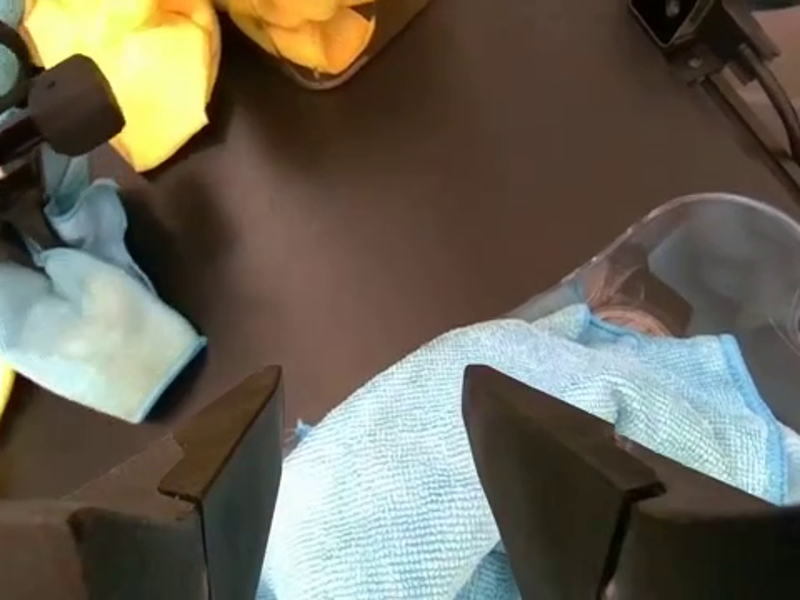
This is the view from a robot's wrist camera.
When the yellow towel seen at [149, 39] is dragged toward the photo's centre, which side of it leads, left or right? Answer in JSON.

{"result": "right"}

If this photo were printed across a two-page spread, which page would the yellow towel seen at [149, 39] be on, right or left? Answer in JSON.

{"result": "left"}

Tapping the blue towel seen at [79, 325] on its right edge sends it which way, away from the centre or toward the centre of the image? Answer in JSON.

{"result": "away from the centre"}

